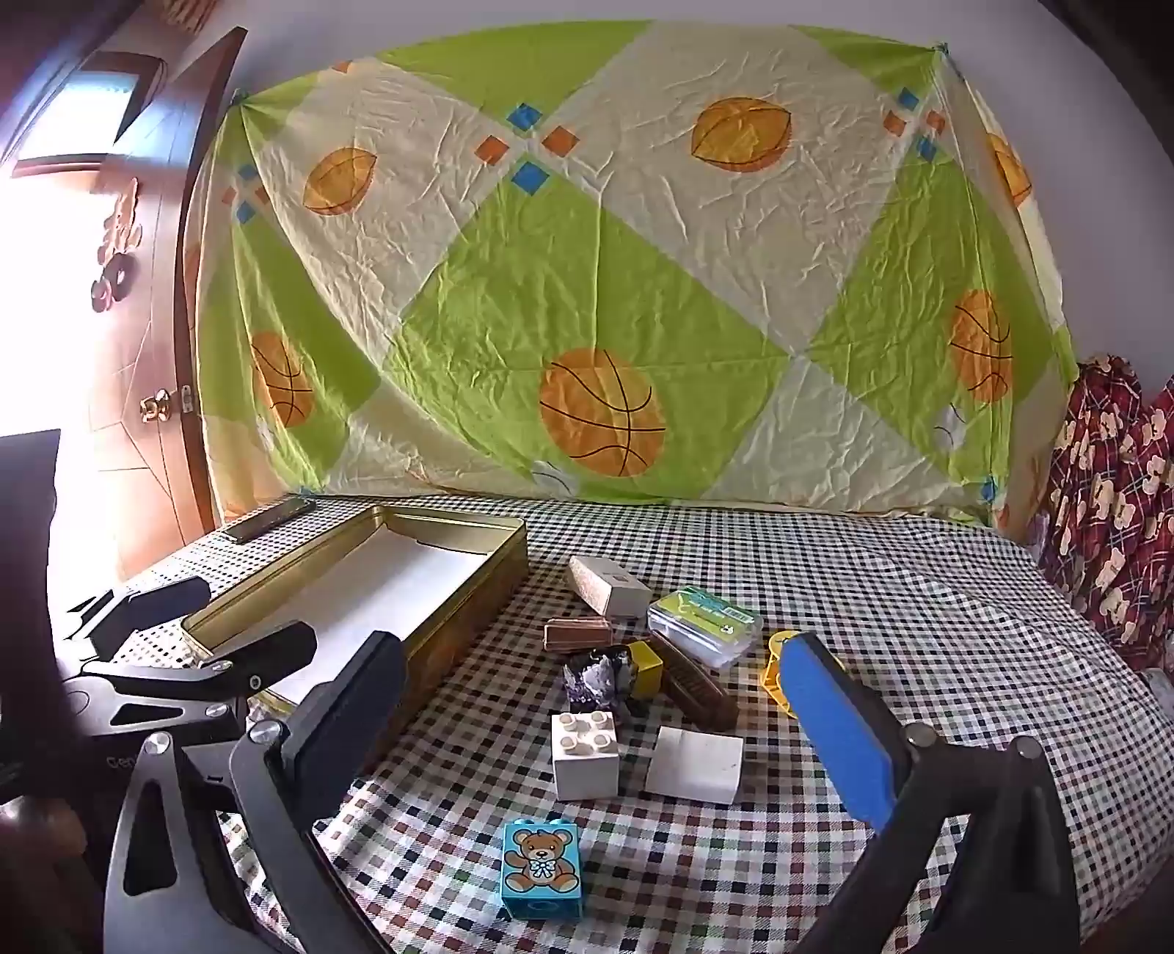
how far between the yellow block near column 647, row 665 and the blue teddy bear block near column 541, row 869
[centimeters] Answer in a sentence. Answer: A straight line from the yellow block near column 647, row 665 to the blue teddy bear block near column 541, row 869 would be 15.2 cm long.
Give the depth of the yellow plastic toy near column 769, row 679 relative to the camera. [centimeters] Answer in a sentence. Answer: The range from the camera to the yellow plastic toy near column 769, row 679 is 26.8 cm.
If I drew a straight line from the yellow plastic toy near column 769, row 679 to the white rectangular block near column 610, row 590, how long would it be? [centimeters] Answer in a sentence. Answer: The distance from the yellow plastic toy near column 769, row 679 to the white rectangular block near column 610, row 590 is 13.4 cm.
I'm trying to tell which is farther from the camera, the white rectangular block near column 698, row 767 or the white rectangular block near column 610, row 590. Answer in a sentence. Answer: Between the white rectangular block near column 698, row 767 and the white rectangular block near column 610, row 590, the one lying at greater depth is the white rectangular block near column 610, row 590.
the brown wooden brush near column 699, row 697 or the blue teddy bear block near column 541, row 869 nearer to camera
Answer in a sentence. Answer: Between the brown wooden brush near column 699, row 697 and the blue teddy bear block near column 541, row 869, the one more in the foreground is the blue teddy bear block.
